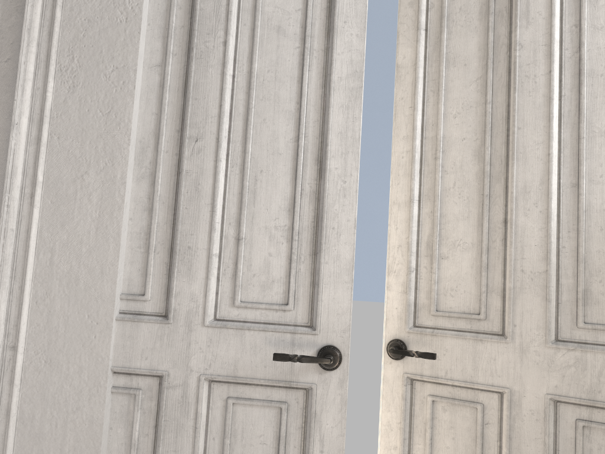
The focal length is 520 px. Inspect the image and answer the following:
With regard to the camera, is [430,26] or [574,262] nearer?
[574,262]

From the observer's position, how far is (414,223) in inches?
80.4

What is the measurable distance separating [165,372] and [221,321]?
0.80 ft

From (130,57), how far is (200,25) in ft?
0.88

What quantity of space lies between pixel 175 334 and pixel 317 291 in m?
0.49

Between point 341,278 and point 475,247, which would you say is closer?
point 341,278

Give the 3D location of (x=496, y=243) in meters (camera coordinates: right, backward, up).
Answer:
(0.70, -1.89, -0.04)

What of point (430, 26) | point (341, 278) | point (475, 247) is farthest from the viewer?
point (430, 26)

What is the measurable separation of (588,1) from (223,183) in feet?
4.68

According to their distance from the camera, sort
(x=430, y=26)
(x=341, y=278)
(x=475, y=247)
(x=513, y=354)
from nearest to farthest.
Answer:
1. (x=341, y=278)
2. (x=513, y=354)
3. (x=475, y=247)
4. (x=430, y=26)

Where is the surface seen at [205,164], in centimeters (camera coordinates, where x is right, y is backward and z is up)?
(-33, -178, 23)

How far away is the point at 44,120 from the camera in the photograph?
1834 millimetres

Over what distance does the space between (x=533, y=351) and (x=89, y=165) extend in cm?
165

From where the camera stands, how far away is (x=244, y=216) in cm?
176

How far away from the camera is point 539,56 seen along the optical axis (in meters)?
1.87

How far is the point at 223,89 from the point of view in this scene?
1.80 meters

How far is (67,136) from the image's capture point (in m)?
1.83

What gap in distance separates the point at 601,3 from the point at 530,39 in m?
0.25

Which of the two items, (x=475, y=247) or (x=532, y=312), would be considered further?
(x=475, y=247)

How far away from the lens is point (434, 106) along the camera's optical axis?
2.07 m

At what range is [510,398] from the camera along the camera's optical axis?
1796mm

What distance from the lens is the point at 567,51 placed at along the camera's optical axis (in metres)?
1.85

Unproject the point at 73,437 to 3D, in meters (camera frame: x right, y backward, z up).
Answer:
(-0.75, -1.72, -0.67)
